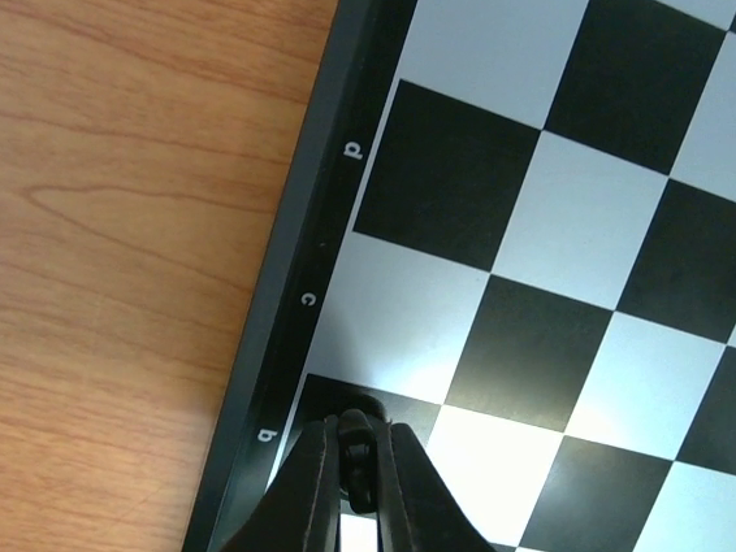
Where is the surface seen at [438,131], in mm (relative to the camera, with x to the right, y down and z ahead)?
(14, -29, 102)

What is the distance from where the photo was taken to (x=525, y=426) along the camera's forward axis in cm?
12.0

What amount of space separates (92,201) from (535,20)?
100 mm

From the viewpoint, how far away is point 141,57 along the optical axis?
0.11 m

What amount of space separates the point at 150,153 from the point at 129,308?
3.6 centimetres

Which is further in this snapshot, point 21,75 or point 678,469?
point 678,469

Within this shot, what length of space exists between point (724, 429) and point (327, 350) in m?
0.10

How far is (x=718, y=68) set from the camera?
0.355ft

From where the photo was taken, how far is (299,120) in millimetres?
113

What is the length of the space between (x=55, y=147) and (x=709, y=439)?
0.553 ft

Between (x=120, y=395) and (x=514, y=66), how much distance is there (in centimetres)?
11.5

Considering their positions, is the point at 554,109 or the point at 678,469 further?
the point at 678,469

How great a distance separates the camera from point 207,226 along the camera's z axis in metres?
0.12

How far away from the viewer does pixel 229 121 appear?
4.37 inches

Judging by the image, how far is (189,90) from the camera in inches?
4.27

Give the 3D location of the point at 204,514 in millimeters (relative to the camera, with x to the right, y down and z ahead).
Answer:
(-36, 53, 112)

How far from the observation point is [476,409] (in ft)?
0.38

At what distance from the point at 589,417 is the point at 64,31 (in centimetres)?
14.4

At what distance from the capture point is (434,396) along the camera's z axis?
115mm

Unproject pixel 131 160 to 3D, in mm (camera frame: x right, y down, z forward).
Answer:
(-52, -25, 110)
